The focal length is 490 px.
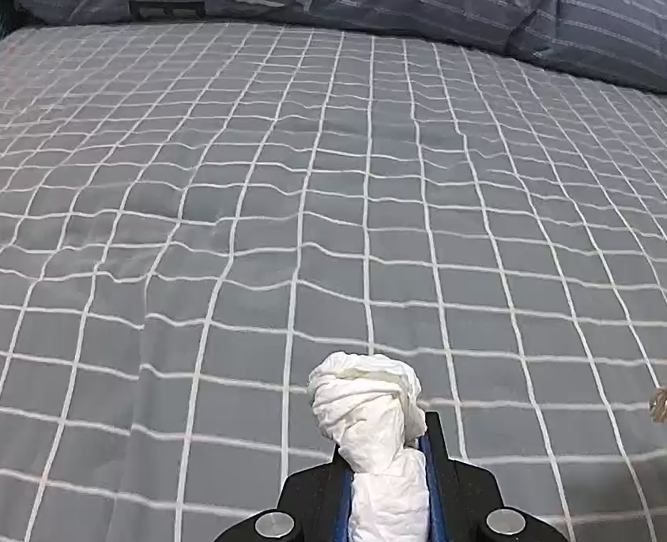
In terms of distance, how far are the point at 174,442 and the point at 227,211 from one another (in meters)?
0.191

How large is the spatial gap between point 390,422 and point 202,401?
0.569ft

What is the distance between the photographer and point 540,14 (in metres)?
0.676

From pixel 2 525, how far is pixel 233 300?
19.2 cm

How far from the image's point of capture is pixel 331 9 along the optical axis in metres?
0.720

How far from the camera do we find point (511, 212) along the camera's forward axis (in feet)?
1.283

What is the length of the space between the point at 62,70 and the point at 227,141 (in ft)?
1.316

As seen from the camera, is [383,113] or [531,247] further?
[383,113]

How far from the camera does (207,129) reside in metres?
0.468

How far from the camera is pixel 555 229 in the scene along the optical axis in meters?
0.380

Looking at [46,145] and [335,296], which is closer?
[335,296]

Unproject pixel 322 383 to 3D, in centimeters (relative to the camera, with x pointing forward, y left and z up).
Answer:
(10.3, 0.3, -2.4)

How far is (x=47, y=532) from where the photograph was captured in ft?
0.613

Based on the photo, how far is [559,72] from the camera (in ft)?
2.440

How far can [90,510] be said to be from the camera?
19.7cm

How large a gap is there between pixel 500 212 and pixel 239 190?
0.704ft

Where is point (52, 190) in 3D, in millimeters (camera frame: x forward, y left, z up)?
(379, 251, 77)

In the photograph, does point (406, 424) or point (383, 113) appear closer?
point (406, 424)

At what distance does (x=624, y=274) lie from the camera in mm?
346

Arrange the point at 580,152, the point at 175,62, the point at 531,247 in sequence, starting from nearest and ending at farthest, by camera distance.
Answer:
the point at 531,247, the point at 580,152, the point at 175,62

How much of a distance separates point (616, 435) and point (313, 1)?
74.6cm

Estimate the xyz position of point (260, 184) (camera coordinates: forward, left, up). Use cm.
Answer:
(38.9, 6.0, 7.0)

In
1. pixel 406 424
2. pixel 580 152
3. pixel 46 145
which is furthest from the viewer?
pixel 580 152
